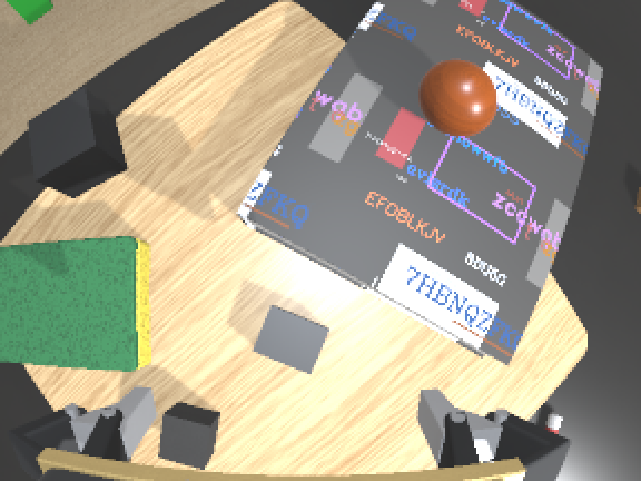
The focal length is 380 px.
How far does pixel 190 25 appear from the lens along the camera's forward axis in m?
0.233

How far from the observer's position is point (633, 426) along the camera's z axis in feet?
0.674

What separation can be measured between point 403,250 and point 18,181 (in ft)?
0.850

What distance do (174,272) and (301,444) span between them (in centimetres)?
12.1

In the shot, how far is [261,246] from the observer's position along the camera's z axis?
0.681ft

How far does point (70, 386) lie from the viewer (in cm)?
18.8

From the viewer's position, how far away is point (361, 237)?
0.180 m

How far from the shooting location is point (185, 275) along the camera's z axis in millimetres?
203

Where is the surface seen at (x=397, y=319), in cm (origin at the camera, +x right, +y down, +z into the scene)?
(4.3, 4.3, 20.5)

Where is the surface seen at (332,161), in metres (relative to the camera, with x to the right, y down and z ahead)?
(0.006, -0.039, 0.185)

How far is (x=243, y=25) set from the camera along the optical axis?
23.1 centimetres

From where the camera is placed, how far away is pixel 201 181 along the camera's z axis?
21.2 centimetres
